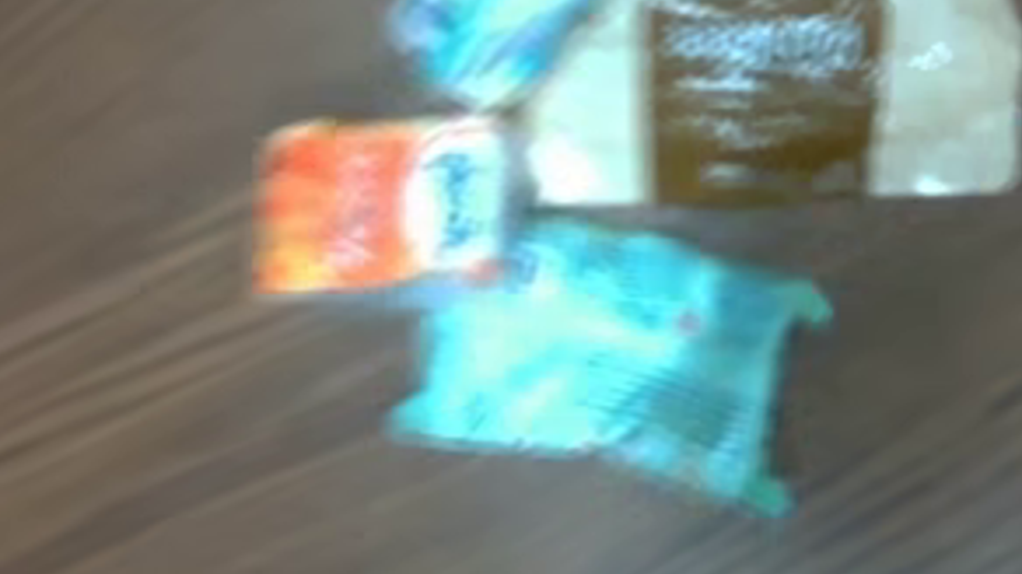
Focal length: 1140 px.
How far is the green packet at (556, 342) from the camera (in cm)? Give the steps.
Physical size ~ 10.9 cm
Edges: (426, 316), (775, 388)
Size in pixels = sqrt((775 - 426)**2 + (388 - 316)**2) = 356 px
Distance = focal length * physical size / size in pixels = 1140 * 10.9 / 356 = 34.9 cm
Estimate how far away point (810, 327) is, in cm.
35.5
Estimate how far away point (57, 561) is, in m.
0.39
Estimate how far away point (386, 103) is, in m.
0.37
